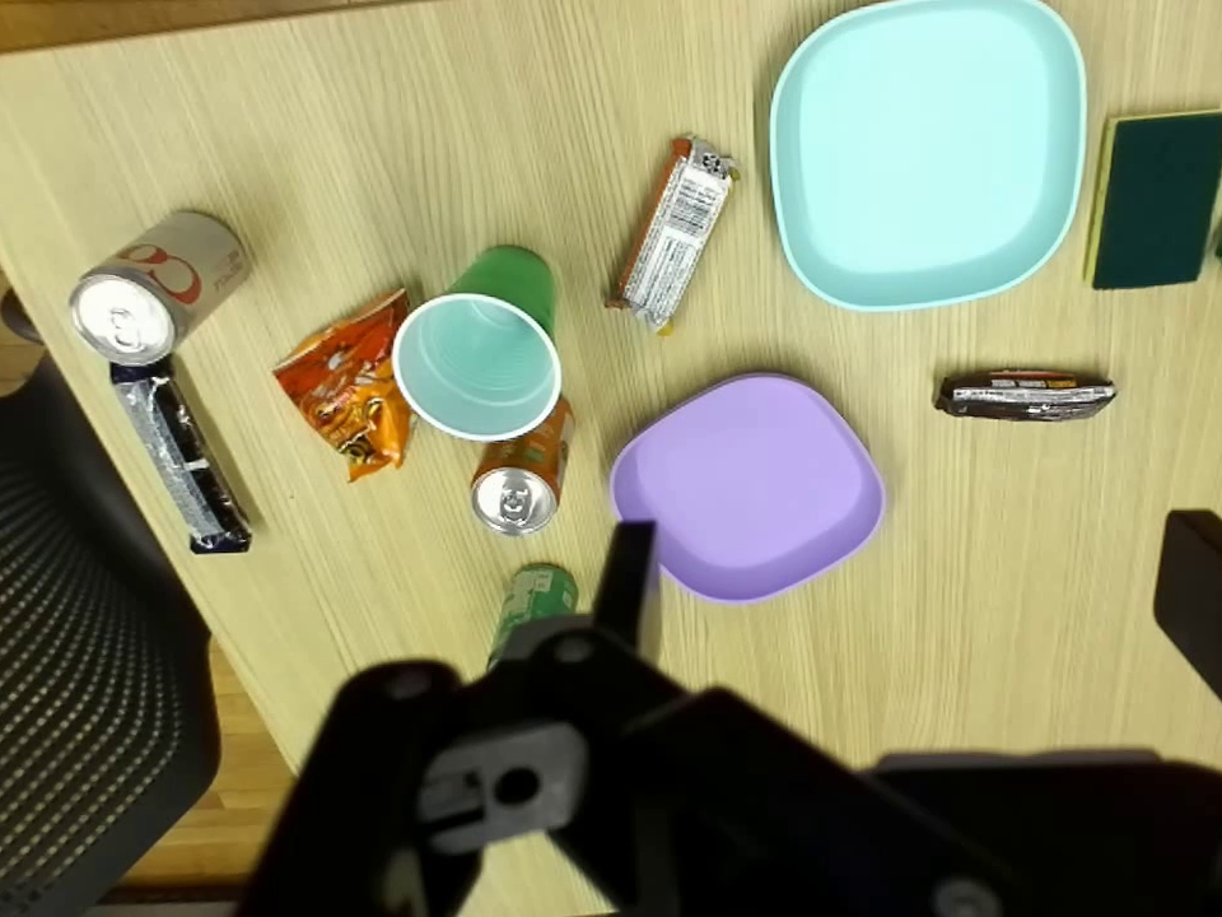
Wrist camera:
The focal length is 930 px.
Is the light-blue plate near (928, 153) less or more of a hazard to an arm working on the left side of the view than to one on the right? Answer: less
Looking from the camera, should the label 'the orange can near (536, 454) is on the left of the dark-wrapped snack' be rejected? Answer: no
To crop away whatever lies beyond the silver-and-orange bar, on the side opposite the dark-wrapped snack, which edge of the image would you trim, right or left? Answer: left
Counting the silver-and-orange bar and the Coke can near (200, 261), how many lie further left in the image than the Coke can near (200, 261): one or none? Answer: none
Turn the picture a quarter turn clockwise: would the sponge be above or below the orange can near (536, 454)? Answer: below
